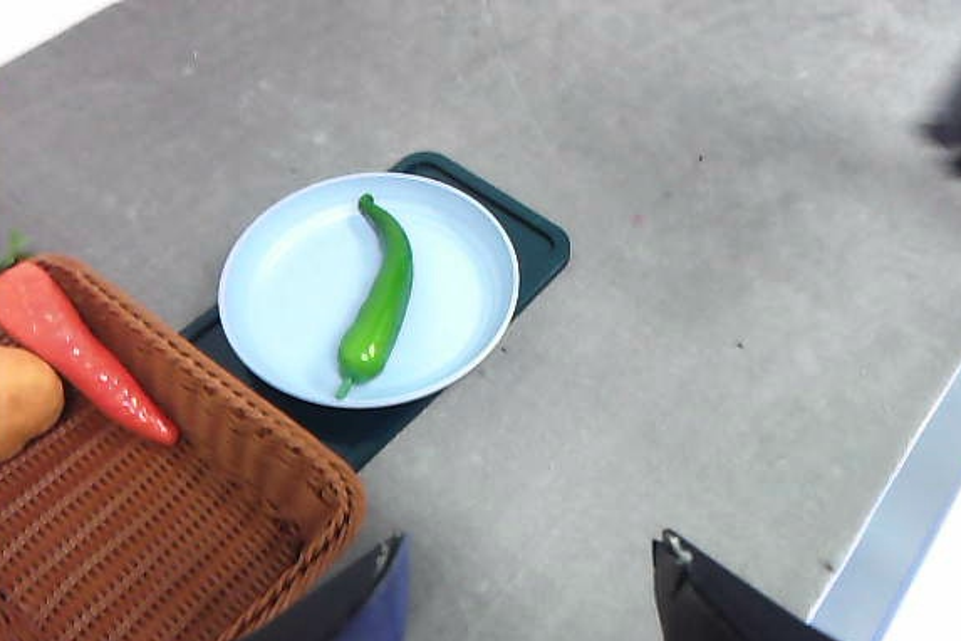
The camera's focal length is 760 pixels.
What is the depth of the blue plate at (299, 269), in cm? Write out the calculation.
True size ≈ 20.1 cm
Opposite edges: (220, 290), (517, 290)
Size in the image = 517 − 220 = 297 px
Depth = focal length × true size ÷ size in the image = 760 × 20.1 ÷ 297 = 51.4 cm
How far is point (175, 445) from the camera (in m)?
0.47
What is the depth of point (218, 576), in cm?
43.2
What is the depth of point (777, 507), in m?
0.47
